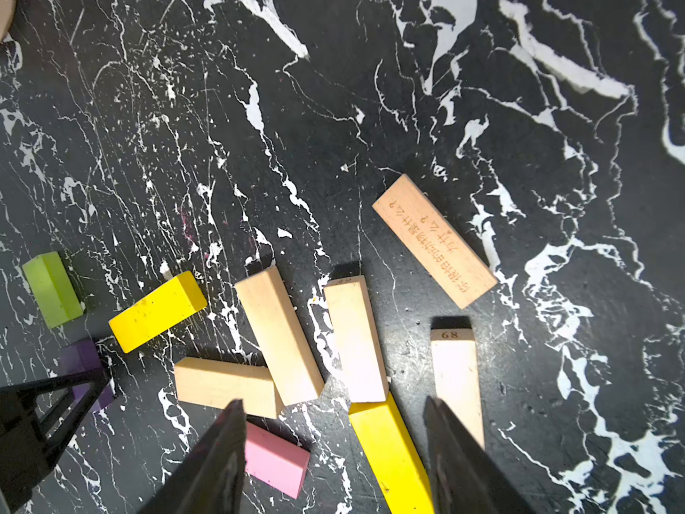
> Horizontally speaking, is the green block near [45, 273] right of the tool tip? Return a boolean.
false
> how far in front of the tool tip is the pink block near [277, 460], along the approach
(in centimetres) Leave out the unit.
8
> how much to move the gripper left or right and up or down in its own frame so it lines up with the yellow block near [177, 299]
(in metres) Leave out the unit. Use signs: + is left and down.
[0.12, 0.06]
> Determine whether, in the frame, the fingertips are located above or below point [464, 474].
above
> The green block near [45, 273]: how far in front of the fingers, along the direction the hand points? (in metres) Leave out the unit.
0.17
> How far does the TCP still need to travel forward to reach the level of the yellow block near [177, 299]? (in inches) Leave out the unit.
5
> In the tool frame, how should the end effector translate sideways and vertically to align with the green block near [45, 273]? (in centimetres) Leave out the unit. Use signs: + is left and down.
[26, 6]
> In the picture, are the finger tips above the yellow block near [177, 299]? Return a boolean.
false
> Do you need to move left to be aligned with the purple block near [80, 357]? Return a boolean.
true
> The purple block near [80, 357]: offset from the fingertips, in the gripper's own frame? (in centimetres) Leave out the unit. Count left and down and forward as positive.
[23, 13, 14]
